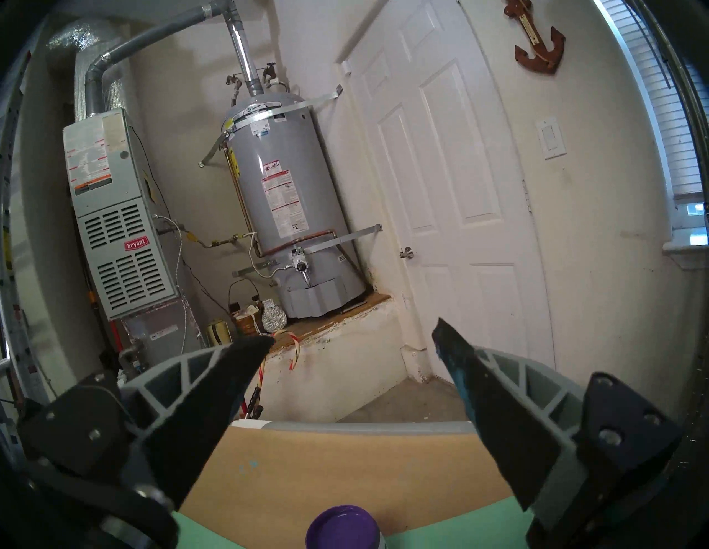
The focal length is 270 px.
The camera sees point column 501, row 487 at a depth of 26.9 cm.
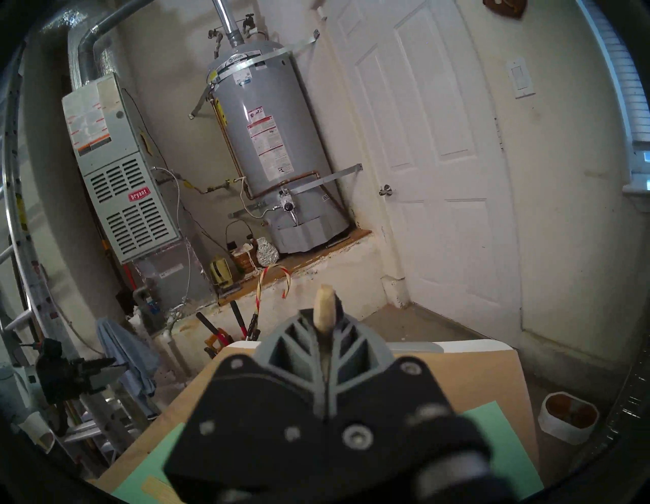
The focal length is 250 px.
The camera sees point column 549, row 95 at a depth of 54.3 cm.
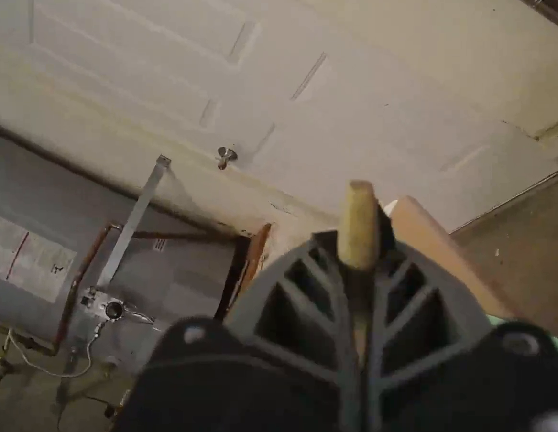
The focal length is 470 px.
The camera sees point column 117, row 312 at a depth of 164.8 cm.
